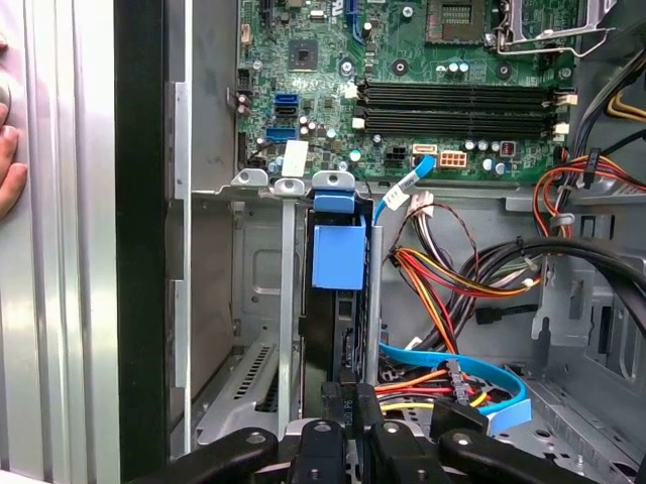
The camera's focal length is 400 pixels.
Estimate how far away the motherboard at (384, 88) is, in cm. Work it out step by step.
True size ≈ 23.4 cm
Edge pixels: (237, 85), (572, 93)
Size in pixels = √((572 − 237)² + (93 − 85)²) = 335 px
Depth = focal length × true size ÷ size in pixels = 400 × 23.4 ÷ 335 = 27.9 cm
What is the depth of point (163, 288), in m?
0.152
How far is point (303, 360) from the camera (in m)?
0.172
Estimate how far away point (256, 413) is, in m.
0.205
